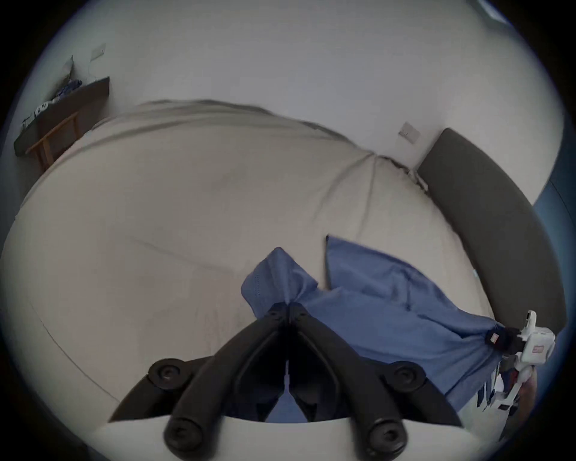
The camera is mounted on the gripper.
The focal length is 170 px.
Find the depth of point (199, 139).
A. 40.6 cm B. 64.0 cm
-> A
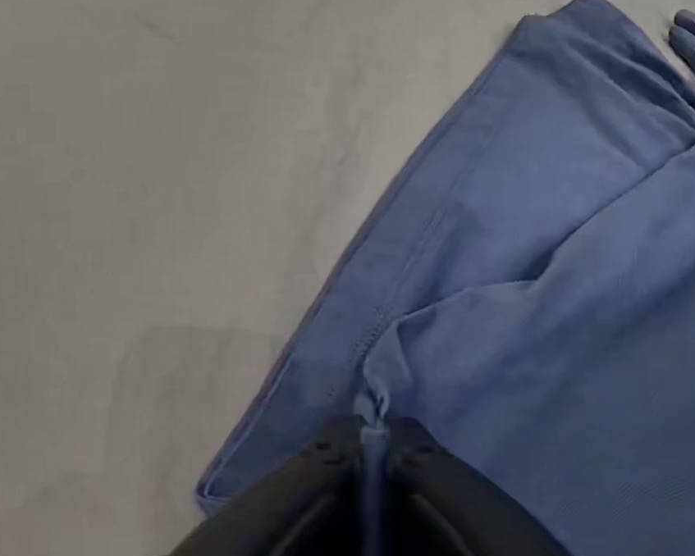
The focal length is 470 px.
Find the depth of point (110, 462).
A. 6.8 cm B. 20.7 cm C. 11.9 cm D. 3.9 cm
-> C
